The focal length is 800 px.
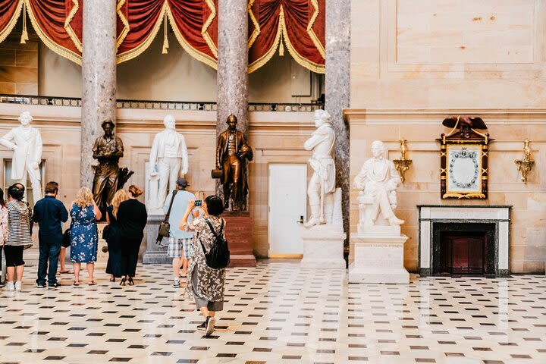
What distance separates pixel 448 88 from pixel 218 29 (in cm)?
507

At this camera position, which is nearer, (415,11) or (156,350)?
(156,350)

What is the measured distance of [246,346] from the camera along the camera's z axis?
7184 mm

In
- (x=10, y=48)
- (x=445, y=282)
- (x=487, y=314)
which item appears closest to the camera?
(x=487, y=314)

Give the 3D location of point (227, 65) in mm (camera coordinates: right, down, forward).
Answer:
(-914, -2320, 15867)

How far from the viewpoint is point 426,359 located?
6.71 metres

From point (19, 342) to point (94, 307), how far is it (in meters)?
2.13

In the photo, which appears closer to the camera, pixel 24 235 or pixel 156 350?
pixel 156 350

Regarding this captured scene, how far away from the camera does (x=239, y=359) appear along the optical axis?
6645 mm

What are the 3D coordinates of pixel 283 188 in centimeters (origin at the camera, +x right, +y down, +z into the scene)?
(23, 14, 1700)

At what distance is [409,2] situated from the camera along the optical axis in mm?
13781

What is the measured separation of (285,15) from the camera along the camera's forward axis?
1661 centimetres

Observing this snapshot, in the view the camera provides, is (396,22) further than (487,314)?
Yes

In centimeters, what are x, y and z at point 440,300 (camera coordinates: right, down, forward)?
(214, 152, 1021)

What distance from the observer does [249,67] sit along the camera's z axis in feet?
54.5

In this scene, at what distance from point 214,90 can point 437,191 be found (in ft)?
24.5

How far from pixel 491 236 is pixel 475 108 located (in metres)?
2.20

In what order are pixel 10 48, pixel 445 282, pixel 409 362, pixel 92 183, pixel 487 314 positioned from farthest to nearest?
1. pixel 10 48
2. pixel 92 183
3. pixel 445 282
4. pixel 487 314
5. pixel 409 362

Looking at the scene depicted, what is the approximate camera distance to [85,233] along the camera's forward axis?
37.1 ft

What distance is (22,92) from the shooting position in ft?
59.3

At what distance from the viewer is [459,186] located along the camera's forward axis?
530 inches

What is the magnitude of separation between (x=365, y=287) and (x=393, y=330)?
353 centimetres

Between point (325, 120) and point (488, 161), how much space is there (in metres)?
2.96
